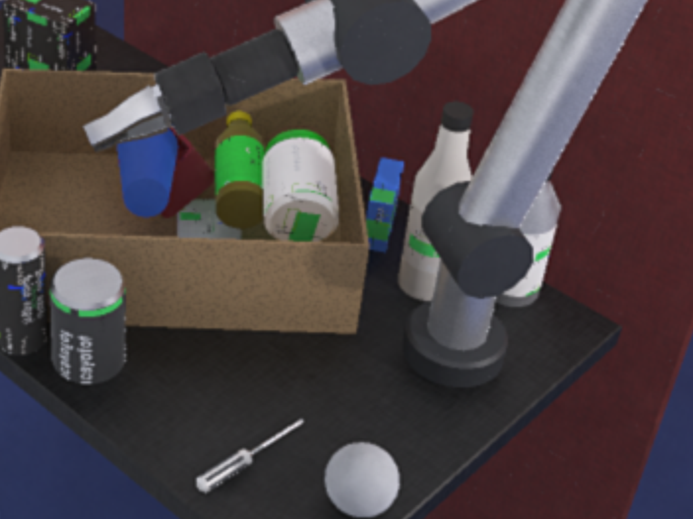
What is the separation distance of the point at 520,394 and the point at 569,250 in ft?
1.262

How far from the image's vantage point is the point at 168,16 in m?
2.100

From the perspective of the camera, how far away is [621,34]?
1.254m

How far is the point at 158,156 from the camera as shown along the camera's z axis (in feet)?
4.872

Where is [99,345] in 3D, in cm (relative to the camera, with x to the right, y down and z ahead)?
(-24.0, 8.5, 137.1)

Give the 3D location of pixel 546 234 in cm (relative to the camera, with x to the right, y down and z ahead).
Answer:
(20.5, -2.6, 151.1)

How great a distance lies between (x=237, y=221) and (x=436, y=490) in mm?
376

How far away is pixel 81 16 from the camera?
1630 millimetres

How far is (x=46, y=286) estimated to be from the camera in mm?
1433

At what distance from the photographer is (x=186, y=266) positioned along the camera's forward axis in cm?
143.0

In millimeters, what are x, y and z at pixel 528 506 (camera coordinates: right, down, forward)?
(255, 350, 2088)

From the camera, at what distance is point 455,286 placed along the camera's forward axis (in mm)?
1407

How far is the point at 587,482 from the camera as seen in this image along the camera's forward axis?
1.986 metres

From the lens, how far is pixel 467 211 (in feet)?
4.480

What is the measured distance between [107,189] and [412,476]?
0.521m

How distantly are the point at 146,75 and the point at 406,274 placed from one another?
380 millimetres
